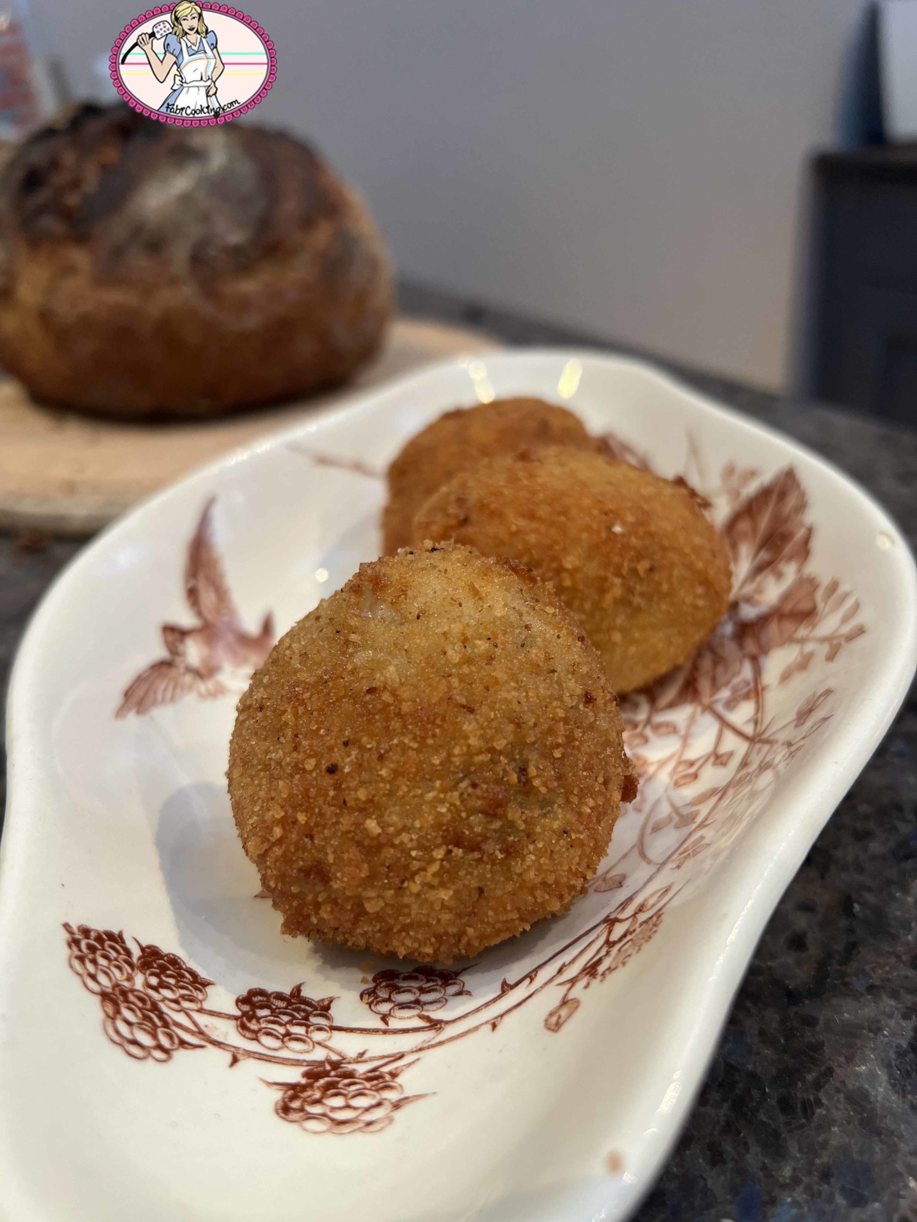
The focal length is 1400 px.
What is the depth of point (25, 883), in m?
0.192
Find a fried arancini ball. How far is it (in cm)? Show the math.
Pixel: (429, 760)
Edges: (326, 940), (532, 577)
Apparent size = √((532 - 326)² + (940 - 577)²) = 417 px
True size ≈ 5.9 cm
Distance from the camera = focal length · true size / apparent size = 1400 · 5.9 / 417 = 19.8 cm
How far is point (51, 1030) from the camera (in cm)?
17.8
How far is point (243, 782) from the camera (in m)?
0.204
